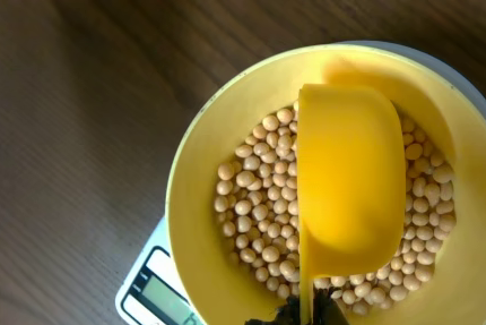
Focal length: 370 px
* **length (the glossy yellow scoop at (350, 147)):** 0.056 m
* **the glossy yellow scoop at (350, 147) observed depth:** 0.101 m
